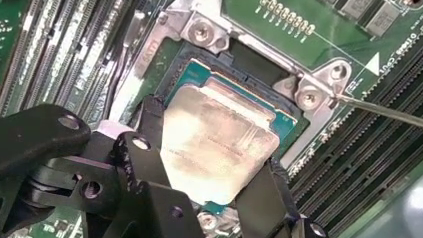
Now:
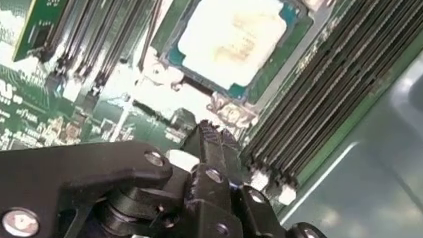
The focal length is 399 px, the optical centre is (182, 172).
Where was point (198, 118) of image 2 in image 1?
hidden
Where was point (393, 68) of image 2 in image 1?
[408, 175]
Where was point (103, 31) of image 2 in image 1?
hidden
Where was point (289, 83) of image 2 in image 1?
hidden
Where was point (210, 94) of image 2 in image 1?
hidden
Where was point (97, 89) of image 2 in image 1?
hidden
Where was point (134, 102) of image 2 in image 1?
hidden
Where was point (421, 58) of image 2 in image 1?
out of view
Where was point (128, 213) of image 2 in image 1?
moved
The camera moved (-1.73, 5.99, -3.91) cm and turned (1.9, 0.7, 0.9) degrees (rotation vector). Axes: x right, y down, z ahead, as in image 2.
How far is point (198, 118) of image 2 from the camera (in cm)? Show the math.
In image 1: hidden, so can't triangulate
Depth by eye: about 22.4 cm
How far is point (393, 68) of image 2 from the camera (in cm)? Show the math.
In image 1: (408, 175)
Lens distortion: small
Corrected for the turn = (408, 175) rotated by (-1.9, -0.7, -0.9) degrees = (402, 185)
Shift in y = 185 - 68 = 117 px
Pixels from centre = 185 - 172 = 13 px
Depth = (focal length * move down - pixels from centre * move ahead) / shift = (399 * 5.99 - 13 * (-3.91)) / 117 = (2390.01 - (-50.83)) / 117 = 2440.84 / 117 = 20.9 cm
